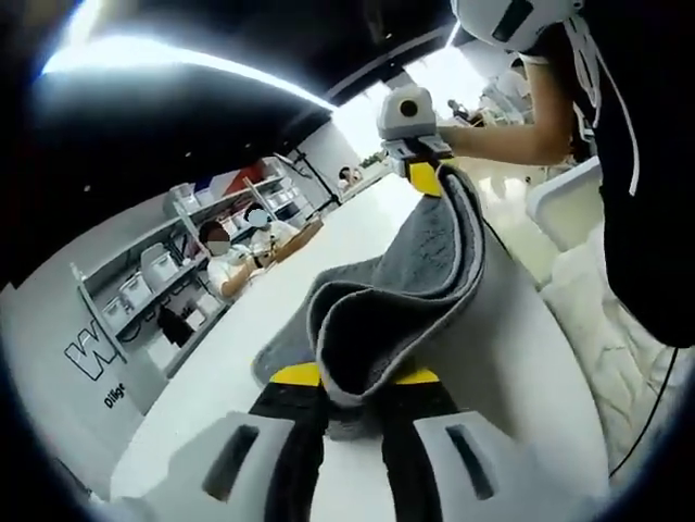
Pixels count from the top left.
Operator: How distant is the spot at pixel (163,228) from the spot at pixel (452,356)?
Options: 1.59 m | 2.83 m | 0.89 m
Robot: 2.83 m
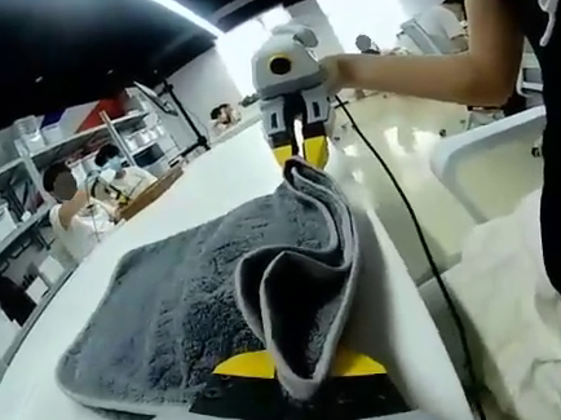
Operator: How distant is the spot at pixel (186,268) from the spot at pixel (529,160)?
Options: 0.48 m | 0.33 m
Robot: 0.48 m
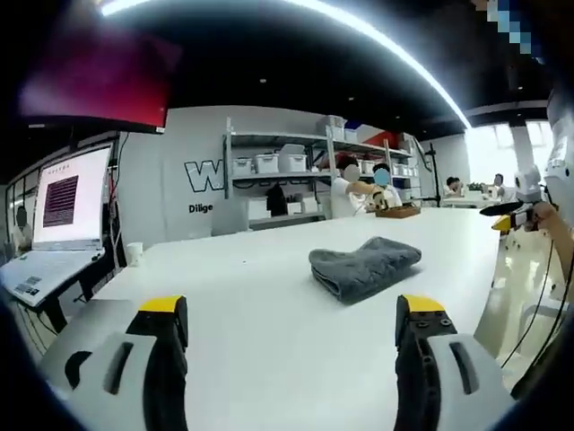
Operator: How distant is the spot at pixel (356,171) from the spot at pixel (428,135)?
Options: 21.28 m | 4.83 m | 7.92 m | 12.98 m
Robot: 4.83 m
